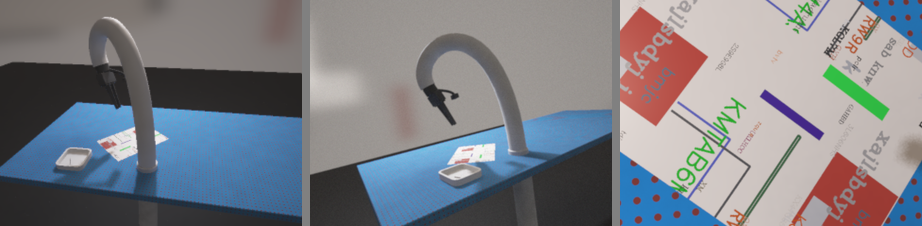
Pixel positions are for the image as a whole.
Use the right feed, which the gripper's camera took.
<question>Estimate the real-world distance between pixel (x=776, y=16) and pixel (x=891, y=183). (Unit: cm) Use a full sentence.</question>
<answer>Pixel (x=776, y=16) and pixel (x=891, y=183) sit about 16.6 centimeters from each other.</answer>
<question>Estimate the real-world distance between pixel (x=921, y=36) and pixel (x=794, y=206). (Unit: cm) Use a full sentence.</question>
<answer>Pixel (x=921, y=36) and pixel (x=794, y=206) sit about 18.0 centimeters from each other.</answer>
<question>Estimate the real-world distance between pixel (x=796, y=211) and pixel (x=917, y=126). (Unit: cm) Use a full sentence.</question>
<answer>Pixel (x=796, y=211) and pixel (x=917, y=126) sit about 12.5 centimeters from each other.</answer>
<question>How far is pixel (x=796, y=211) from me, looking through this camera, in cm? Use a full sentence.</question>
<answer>The distance from the camera to pixel (x=796, y=211) is 29.1 centimeters.</answer>
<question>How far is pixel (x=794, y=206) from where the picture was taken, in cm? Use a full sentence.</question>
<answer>The estimated depth of pixel (x=794, y=206) from the camera is 29.0 centimeters.</answer>
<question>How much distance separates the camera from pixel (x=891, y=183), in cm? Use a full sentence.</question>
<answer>The image puts pixel (x=891, y=183) at a depth of 30.8 centimeters.</answer>
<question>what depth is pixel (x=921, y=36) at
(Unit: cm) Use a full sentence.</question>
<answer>Relative to the camera, pixel (x=921, y=36) sits at a depth of 31.9 centimeters.</answer>
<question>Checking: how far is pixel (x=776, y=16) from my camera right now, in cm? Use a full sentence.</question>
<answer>The z-distance from the camera to pixel (x=776, y=16) is 29.2 centimeters.</answer>
